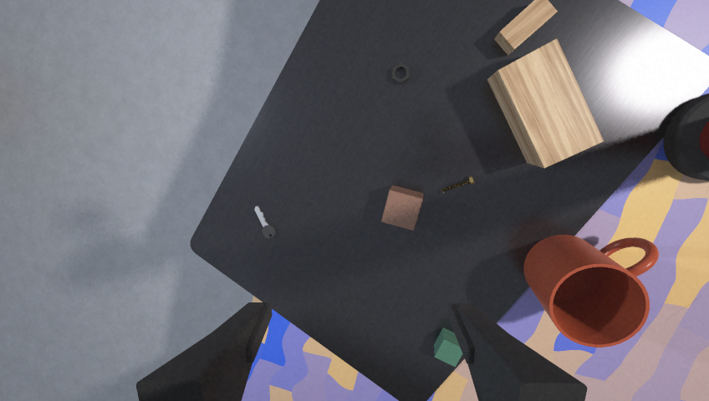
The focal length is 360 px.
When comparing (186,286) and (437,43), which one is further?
(186,286)

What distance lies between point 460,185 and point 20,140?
6.959 feet

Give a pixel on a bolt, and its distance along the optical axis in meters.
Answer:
[457,185], 0.427 meters

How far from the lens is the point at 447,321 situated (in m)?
0.467

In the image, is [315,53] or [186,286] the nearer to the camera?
[315,53]

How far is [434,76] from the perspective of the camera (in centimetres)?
41.6

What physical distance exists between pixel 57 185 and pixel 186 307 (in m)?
0.834

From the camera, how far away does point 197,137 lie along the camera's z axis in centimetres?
151.0

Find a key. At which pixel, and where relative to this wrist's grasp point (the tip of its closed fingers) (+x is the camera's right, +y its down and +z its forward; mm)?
(266,225), offset (-121, -7, 350)

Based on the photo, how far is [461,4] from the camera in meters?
0.397

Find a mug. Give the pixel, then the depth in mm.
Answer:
[592, 291], 416 mm

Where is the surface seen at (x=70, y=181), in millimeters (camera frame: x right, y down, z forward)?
(-1315, -87, 1678)

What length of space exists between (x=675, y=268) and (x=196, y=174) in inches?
60.86

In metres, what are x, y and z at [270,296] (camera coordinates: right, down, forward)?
(-0.119, 0.137, 0.512)

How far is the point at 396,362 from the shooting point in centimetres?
49.3

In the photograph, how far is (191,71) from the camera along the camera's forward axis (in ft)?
4.792

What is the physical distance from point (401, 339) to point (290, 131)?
311 mm

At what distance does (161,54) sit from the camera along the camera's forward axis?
1473 millimetres

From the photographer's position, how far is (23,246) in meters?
1.807

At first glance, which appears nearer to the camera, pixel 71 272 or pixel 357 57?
pixel 357 57

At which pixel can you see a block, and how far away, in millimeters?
[402,207], 412 millimeters
